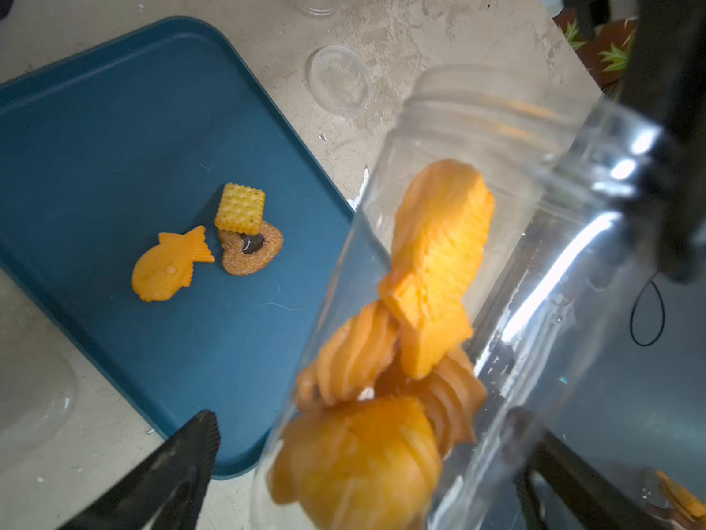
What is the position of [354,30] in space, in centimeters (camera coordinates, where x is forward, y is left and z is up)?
(32.3, -0.2, 24.1)

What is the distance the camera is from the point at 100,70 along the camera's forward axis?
23.6 cm

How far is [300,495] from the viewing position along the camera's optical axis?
0.254 ft

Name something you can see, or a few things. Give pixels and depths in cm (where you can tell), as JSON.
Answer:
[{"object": "tray", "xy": [78, 137], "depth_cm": 22.8}, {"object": "close jar", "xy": [537, 298]}]

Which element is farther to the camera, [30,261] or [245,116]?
[245,116]

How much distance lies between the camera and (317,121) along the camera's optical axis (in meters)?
0.30

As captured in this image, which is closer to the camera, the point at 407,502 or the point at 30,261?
the point at 407,502

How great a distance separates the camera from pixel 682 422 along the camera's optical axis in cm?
43.4

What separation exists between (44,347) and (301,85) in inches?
11.21

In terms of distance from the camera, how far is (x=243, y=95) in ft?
0.89

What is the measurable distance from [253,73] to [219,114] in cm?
5.4

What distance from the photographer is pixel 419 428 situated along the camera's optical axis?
76 millimetres

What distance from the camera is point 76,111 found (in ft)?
0.75

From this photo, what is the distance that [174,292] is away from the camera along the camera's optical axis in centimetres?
22.9

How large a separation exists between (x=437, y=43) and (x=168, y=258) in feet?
1.23

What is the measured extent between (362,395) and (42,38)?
0.34 meters

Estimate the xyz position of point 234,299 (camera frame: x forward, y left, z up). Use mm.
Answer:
(251, 98, -27)

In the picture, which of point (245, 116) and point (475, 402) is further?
point (245, 116)
